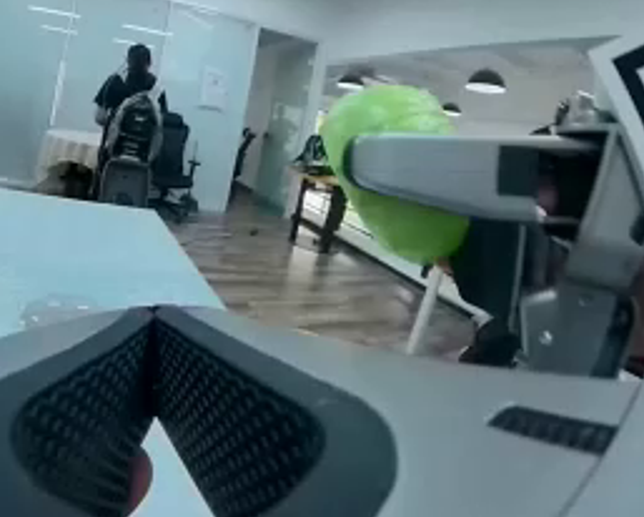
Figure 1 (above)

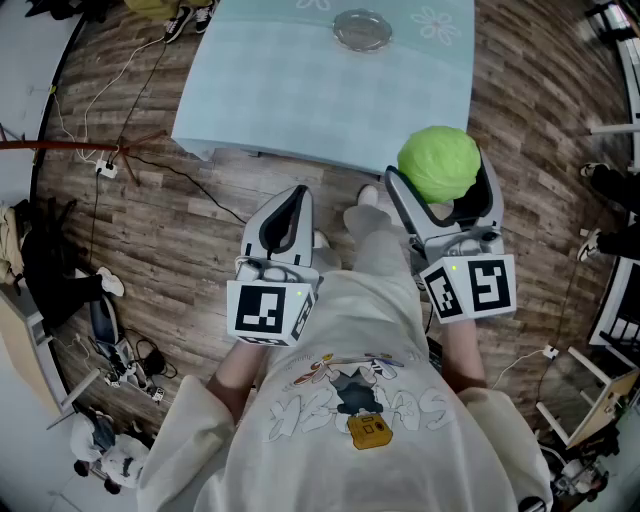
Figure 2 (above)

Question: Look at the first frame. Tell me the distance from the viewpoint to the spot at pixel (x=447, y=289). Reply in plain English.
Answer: Looks like 3.69 m.

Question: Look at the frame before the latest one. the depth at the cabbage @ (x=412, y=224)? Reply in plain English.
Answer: Its depth is about 0.19 m.

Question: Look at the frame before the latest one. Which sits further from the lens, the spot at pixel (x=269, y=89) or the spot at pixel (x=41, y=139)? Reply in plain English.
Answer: The spot at pixel (x=269, y=89), by depth.

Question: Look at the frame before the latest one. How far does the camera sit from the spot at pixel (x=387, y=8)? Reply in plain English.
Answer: Its depth is about 3.79 m.

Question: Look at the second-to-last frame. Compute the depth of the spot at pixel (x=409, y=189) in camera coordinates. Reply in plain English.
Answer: Estimated at 0.16 m.

